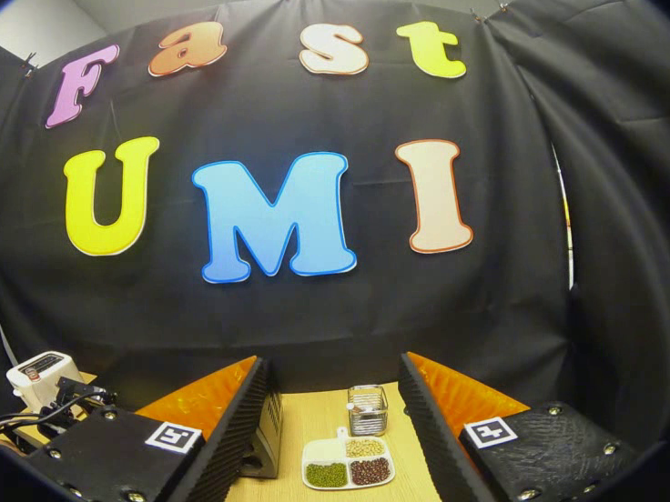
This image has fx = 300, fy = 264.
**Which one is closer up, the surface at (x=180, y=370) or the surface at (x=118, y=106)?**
the surface at (x=118, y=106)

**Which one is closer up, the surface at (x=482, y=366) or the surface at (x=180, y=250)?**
the surface at (x=180, y=250)

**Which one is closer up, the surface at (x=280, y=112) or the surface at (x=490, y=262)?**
the surface at (x=280, y=112)

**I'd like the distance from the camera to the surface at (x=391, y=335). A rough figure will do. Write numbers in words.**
sixty-seven centimetres

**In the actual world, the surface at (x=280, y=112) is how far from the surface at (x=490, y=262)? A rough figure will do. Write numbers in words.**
sixty-six centimetres

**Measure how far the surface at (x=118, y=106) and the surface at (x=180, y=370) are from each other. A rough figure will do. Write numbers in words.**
eighty-four centimetres

